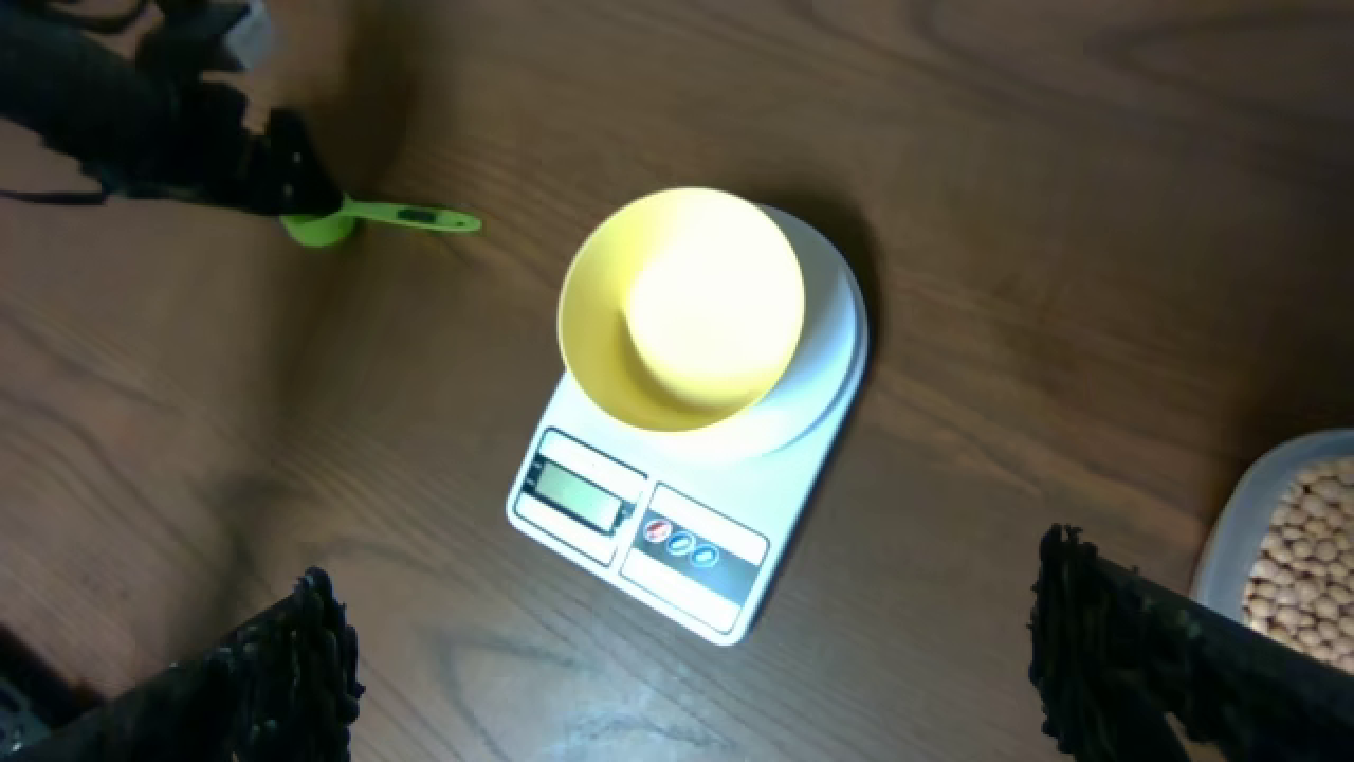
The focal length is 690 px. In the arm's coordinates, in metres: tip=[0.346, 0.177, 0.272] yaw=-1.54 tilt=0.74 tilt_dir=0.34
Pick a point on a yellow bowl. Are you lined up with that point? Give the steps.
Yellow bowl: at (684, 282)
Where the gripper would land if lowered vertically: (815, 585)
Offset right in the image ~ -0.057 m
Offset up in the image ~ 0.154 m
Image right, in the arm's axes = (cos(yaw), sin(yaw)) = (cos(-1.54), sin(-1.54)) = (0.031, -1.000)
Image up, in the arm's axes = (-sin(yaw), cos(yaw)) = (1.000, 0.031)
Move = offset right * image right + offset up * image up = -0.057 * (0.031, -1.000) + 0.154 * (1.000, 0.031) = (0.152, 0.062) m
Target = tip + move = (0.346, 0.177) + (0.152, 0.062) = (0.498, 0.239) m
Length of the move = sqrt(0.152**2 + 0.062**2) = 0.164 m
Lined up (within 0.02 m)? 0.164 >= 0.02, so no
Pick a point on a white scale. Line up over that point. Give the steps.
White scale: at (669, 509)
Where the gripper would land if lowered vertically: (815, 585)
Offset right in the image ~ -0.073 m
Offset up in the image ~ 0.038 m
Image right, in the arm's axes = (cos(yaw), sin(yaw)) = (cos(-1.54), sin(-1.54)) = (0.031, -1.000)
Image up, in the arm's axes = (-sin(yaw), cos(yaw)) = (1.000, 0.031)
Move = offset right * image right + offset up * image up = -0.073 * (0.031, -1.000) + 0.038 * (1.000, 0.031) = (0.036, 0.074) m
Target = tip + move = (0.346, 0.177) + (0.036, 0.074) = (0.382, 0.251) m
Length of the move = sqrt(0.036**2 + 0.074**2) = 0.082 m
Lined up already (within 0.02 m)? 0.082 >= 0.02, so no
